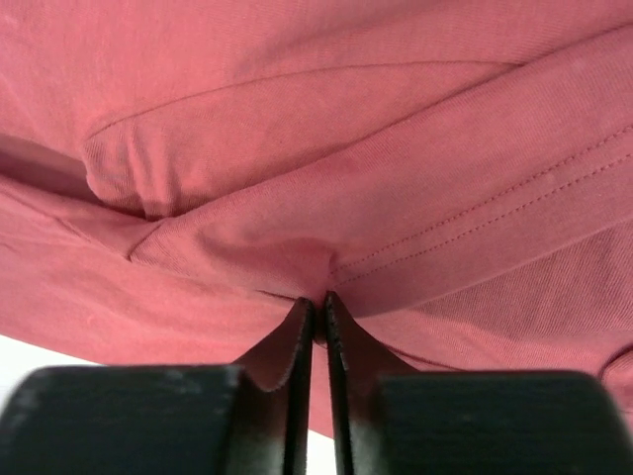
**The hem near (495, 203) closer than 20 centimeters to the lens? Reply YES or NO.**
YES

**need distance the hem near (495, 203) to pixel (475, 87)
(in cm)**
3.5

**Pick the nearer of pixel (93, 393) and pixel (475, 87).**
pixel (93, 393)

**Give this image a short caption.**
Gripper tips at folded red cloth

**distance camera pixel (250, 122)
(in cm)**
12.7

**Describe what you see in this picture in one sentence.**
A dark two-fingered gripper has its tips closed together at a piece of rumpled, stitched reddish-pink cloth lying on a white surface.

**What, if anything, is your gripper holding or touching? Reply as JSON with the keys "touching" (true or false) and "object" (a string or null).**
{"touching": true, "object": "red fabric"}

